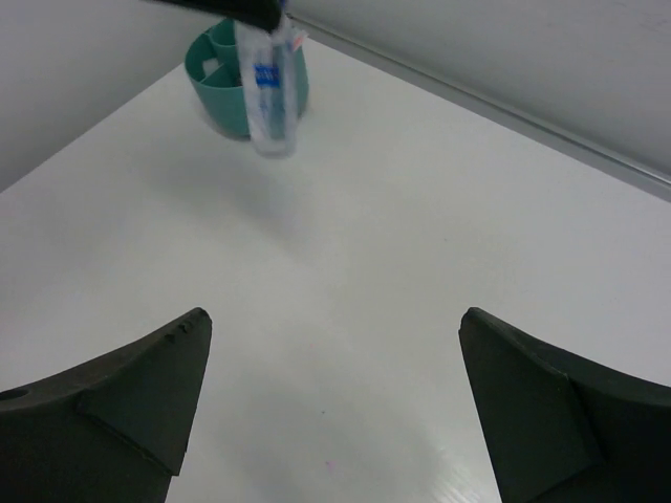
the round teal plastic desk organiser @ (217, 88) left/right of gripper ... left
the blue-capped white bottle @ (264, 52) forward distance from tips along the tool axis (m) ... 0.155
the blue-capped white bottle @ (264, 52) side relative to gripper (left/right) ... left
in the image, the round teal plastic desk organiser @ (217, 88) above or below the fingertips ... above
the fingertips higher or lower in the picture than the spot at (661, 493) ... higher
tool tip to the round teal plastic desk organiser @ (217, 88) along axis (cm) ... 38.0
